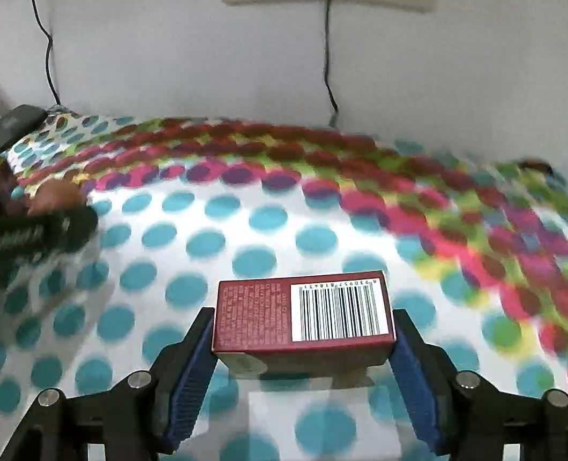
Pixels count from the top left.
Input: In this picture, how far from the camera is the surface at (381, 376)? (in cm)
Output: approximately 13.1 cm
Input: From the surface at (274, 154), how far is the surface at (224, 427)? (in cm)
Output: approximately 20.1 cm
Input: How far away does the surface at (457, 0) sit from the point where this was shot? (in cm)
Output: approximately 17.1 cm
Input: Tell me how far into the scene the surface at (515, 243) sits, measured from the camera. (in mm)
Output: approximately 174 mm
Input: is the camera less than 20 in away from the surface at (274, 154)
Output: yes
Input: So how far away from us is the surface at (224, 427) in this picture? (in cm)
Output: approximately 11.9 cm
